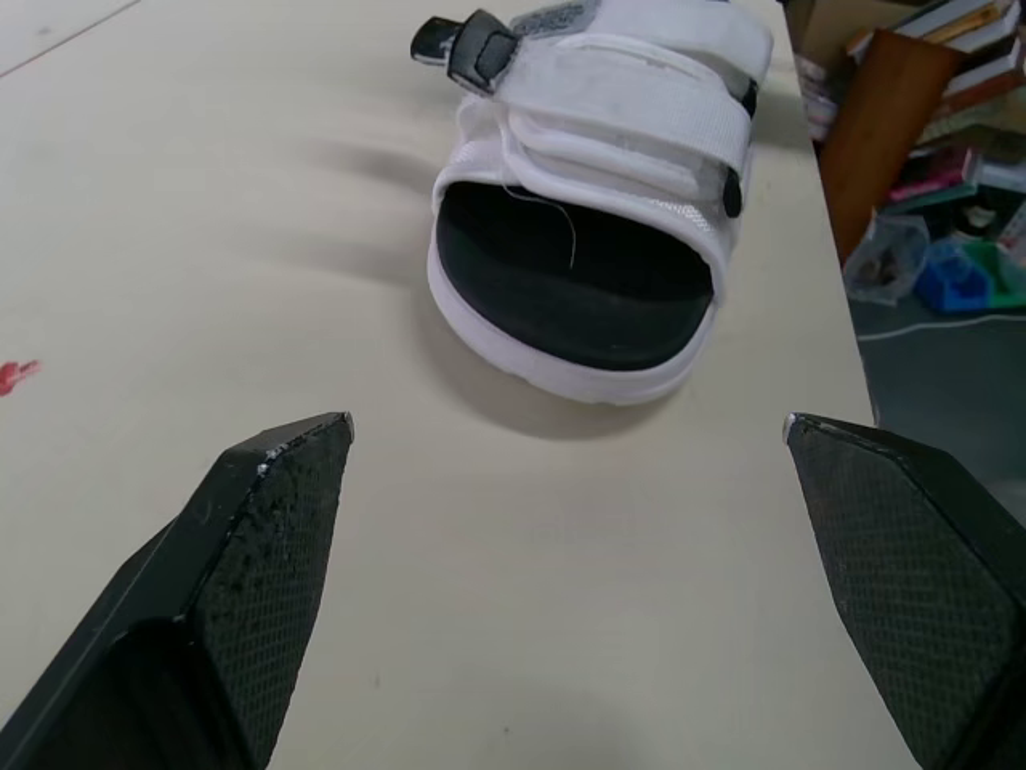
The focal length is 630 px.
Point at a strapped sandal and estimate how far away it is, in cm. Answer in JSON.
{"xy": [595, 191], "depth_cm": 16.2}
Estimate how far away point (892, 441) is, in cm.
7.8
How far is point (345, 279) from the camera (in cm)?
20.2
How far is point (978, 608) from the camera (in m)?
0.06
